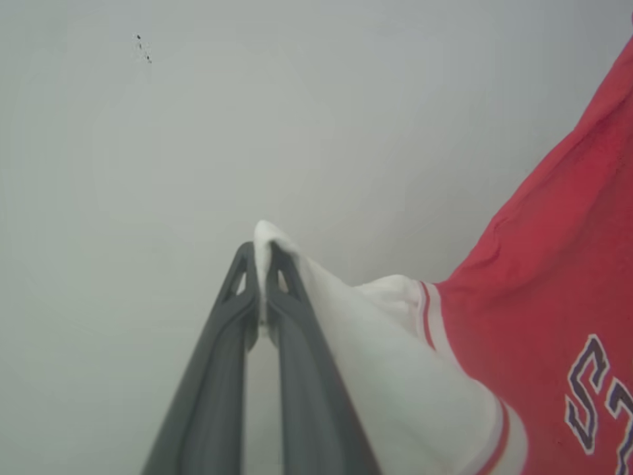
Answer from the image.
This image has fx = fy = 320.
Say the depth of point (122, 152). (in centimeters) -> 37.6 centimeters.
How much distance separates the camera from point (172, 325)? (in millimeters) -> 442 millimeters.
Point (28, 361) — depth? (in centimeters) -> 38.2 centimeters.
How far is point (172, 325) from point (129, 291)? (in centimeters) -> 7.7 centimeters.
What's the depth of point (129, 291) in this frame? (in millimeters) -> 412 millimeters.
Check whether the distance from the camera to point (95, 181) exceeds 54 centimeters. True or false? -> False.
